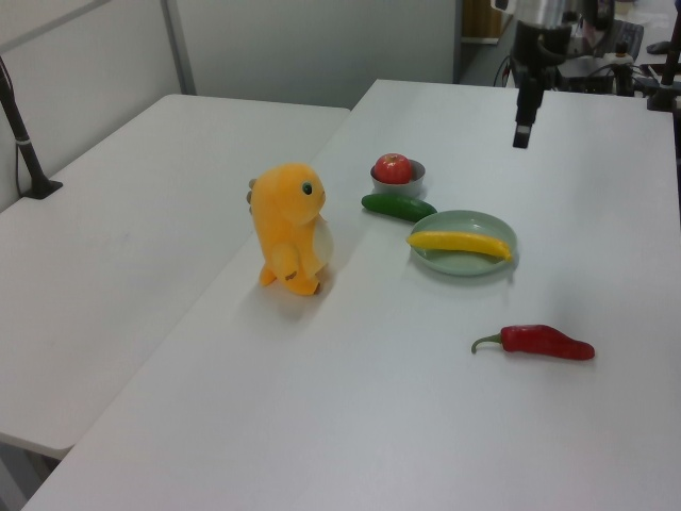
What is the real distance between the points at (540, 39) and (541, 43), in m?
0.009
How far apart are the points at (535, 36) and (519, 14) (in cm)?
3.7
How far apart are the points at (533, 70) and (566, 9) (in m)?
0.09
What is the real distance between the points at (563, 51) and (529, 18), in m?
0.07
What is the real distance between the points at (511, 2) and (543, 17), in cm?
6.2
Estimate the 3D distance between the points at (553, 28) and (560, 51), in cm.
3.4
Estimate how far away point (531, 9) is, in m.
0.86
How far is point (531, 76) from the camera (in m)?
0.91
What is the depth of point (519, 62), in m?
0.91
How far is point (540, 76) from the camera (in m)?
0.90
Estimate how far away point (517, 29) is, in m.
0.90
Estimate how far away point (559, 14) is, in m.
0.86
